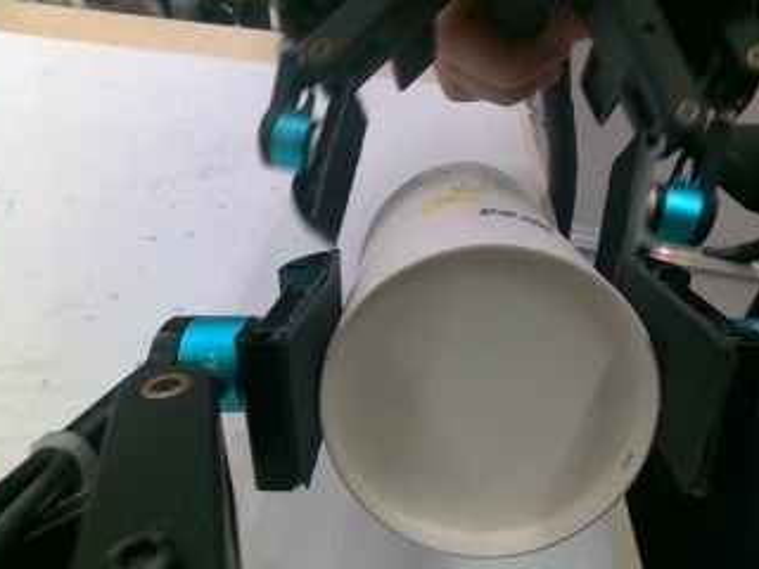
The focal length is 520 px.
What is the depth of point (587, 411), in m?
0.084
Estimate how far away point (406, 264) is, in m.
0.078
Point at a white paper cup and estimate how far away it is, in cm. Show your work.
Location: (489, 390)
Edge pixels: (350, 487), (591, 270)
Size in the image = √((591 - 350)² + (487 - 270)²) = 324 px
Real size ≈ 5.2 cm
Depth = focal length · real size / size in the image = 520 · 5.2 / 324 = 8.3 cm
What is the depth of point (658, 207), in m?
0.127
